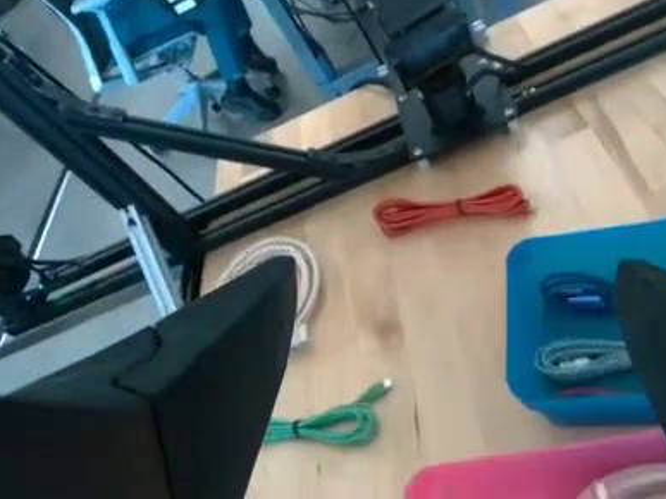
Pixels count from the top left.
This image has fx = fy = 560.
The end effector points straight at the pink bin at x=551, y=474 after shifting 0.077m right and 0.229m down.
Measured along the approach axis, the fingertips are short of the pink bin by 0.161m.
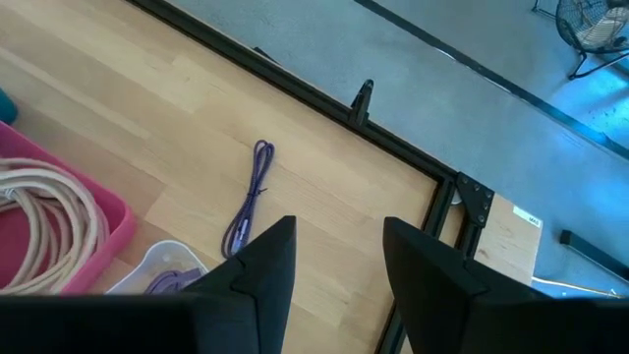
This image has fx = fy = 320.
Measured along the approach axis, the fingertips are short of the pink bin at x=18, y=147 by 0.212m.
